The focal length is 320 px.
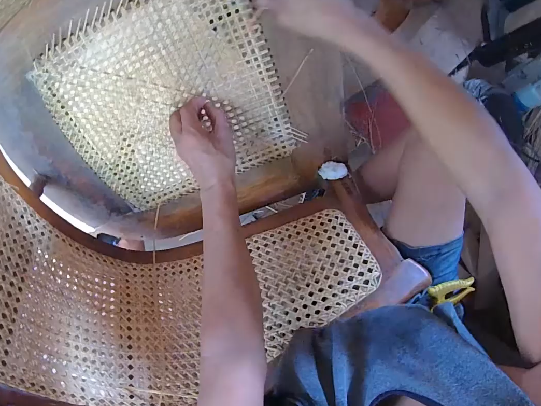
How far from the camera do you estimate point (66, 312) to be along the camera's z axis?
36.5 centimetres

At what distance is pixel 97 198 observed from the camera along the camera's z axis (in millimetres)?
511

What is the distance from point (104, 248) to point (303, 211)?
36.7 centimetres

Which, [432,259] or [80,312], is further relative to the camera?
[432,259]

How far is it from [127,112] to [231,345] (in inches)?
13.71

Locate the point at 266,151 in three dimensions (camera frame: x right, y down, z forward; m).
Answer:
(-0.006, -0.090, 0.549)

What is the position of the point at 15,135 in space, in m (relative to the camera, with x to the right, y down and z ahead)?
(-0.395, -0.113, 0.374)

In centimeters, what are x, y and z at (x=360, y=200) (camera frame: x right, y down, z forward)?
(16.5, -0.5, 56.5)

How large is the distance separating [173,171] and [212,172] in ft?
0.473

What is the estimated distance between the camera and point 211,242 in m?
0.403

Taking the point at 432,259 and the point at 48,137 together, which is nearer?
the point at 48,137

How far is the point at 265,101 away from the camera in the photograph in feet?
1.575

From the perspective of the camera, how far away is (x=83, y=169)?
45.9cm

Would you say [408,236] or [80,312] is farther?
[408,236]

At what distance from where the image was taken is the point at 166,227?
60.8 cm

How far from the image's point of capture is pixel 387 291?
449 millimetres

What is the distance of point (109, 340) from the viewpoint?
403mm

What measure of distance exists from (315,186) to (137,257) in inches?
14.61

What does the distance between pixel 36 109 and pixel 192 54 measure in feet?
0.802

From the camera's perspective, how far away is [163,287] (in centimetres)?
52.4

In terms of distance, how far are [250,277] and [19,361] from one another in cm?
31.7
